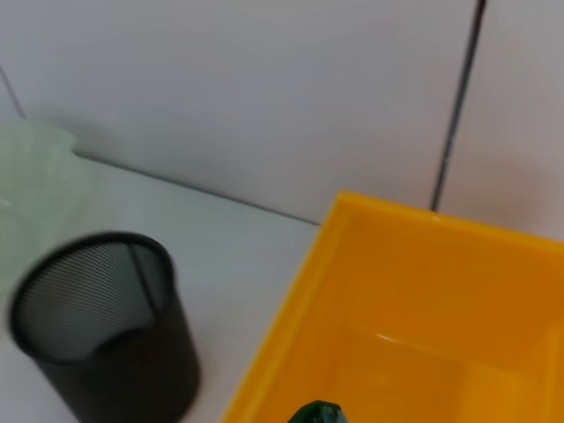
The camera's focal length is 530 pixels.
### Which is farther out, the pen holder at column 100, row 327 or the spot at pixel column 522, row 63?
the pen holder at column 100, row 327

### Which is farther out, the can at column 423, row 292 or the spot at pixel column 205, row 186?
the spot at pixel column 205, row 186

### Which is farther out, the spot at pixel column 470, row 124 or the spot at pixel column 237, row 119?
the spot at pixel column 237, row 119

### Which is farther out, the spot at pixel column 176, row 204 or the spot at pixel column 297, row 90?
the spot at pixel column 176, row 204

